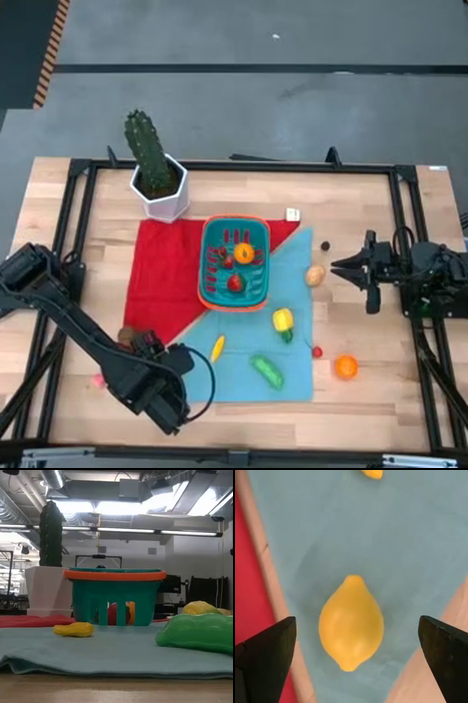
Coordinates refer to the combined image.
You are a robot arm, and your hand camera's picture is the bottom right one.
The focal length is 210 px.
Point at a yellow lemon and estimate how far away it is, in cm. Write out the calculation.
Pixel: (350, 623)
Opposite edges: (330, 597), (374, 653)
Size in the image = √((374 − 330)² + (653 − 597)²) = 71 px
Actual size ≈ 4.6 cm
Depth = focal length × actual size ÷ size in the image = 210 × 4.6 ÷ 71 = 13.6 cm
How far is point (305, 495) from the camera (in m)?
0.156
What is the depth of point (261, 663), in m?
0.064
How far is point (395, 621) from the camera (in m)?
0.158
